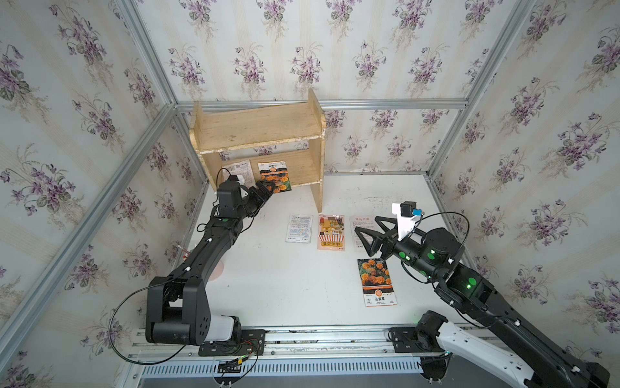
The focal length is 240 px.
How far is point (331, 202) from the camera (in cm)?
112.0
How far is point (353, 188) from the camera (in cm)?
116.9
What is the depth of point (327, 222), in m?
1.039
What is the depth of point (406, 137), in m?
1.128
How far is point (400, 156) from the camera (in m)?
1.215
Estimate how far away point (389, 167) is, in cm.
126.2
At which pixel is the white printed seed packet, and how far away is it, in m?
(300, 226), 1.027 m
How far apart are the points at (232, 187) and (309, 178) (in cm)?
34.7
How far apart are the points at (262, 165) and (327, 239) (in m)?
0.407
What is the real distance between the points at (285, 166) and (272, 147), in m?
0.244
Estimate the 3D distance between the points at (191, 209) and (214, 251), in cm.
69.5
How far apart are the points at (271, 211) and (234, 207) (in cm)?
42.5
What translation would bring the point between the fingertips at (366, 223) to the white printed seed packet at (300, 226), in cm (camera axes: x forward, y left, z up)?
38.1, 19.9, -5.7
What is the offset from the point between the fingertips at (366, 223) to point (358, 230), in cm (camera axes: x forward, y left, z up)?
-4.2, 3.0, -1.2
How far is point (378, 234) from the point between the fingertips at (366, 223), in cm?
9.7
